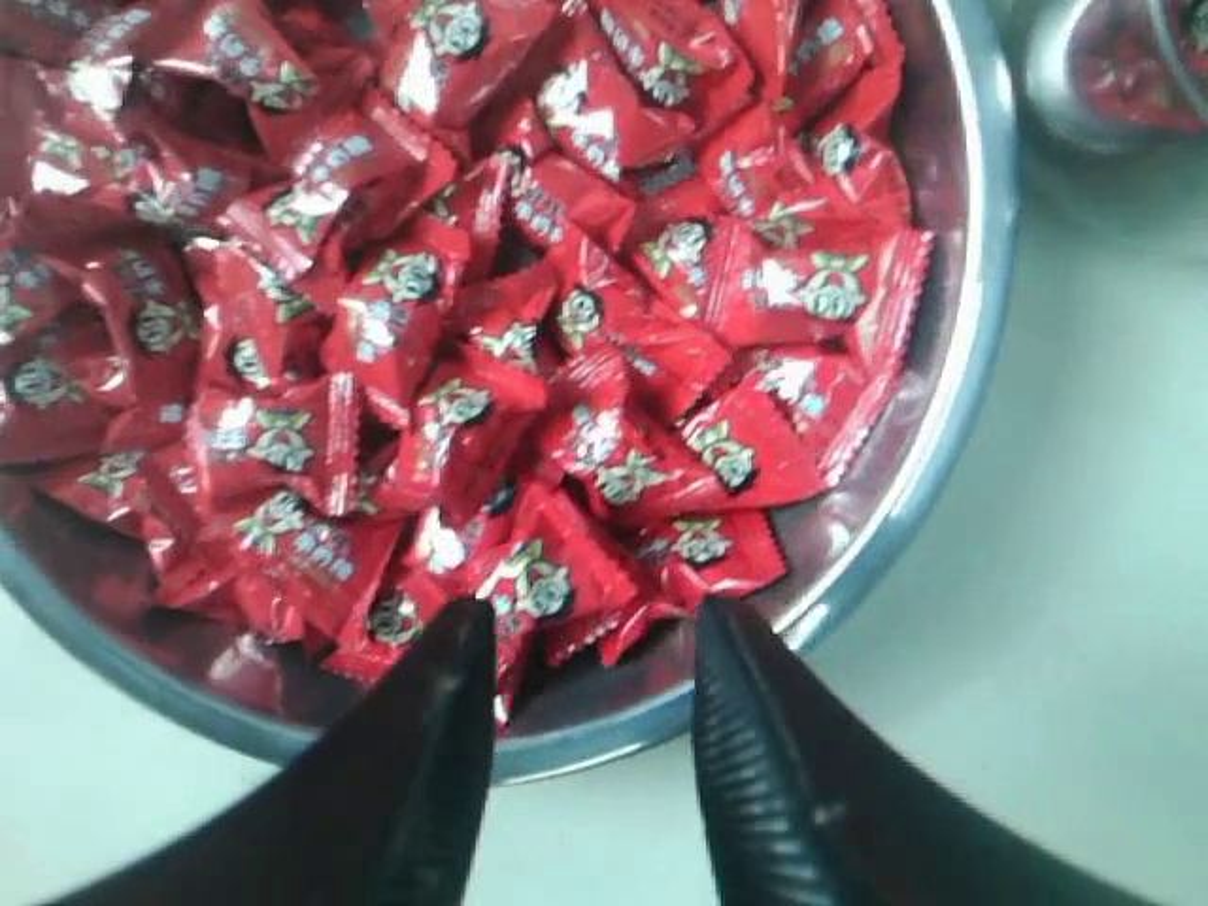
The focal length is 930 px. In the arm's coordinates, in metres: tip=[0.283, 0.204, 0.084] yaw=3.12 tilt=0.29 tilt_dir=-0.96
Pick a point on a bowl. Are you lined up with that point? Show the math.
Bowl: pixel (82, 580)
Where the gripper would land: (661, 513)
Gap right in the image ≈ -0.125 m
Gap up in the image ≈ -0.017 m
Image right, in the arm's axes = (cos(yaw), sin(yaw)) = (cos(3.12), sin(3.12)) = (-1.000, 0.022)
Image up, in the arm's axes = (-sin(yaw), cos(yaw)) = (-0.022, -1.000)
Move = gap right · image right + gap up · image up = -0.125 · (-1.000, 0.022) + (-0.017) · (-0.022, -1.000) = (0.125, 0.014) m
Goal = tip + move = (0.283, 0.204) + (0.125, 0.014) = (0.408, 0.218) m
Length of the move = √(0.125² + 0.014²) = 0.126 m
Lined up (within 0.02 m)? 0.126 ≥ 0.02, so no
